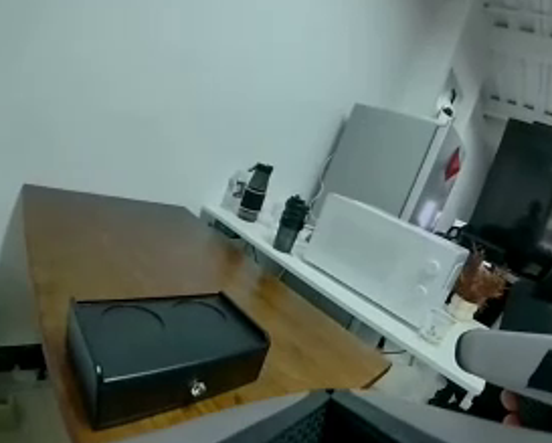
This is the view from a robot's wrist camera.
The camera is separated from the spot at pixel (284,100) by 52.5 inches.
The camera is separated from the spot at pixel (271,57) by 47.2 inches.
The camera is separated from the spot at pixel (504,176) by 45.6 inches.
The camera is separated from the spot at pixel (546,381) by 3.5 inches.
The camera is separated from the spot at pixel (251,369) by 16.2 inches.
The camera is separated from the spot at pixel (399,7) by 60.7 inches.
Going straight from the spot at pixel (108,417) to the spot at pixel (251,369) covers 7.8 inches.
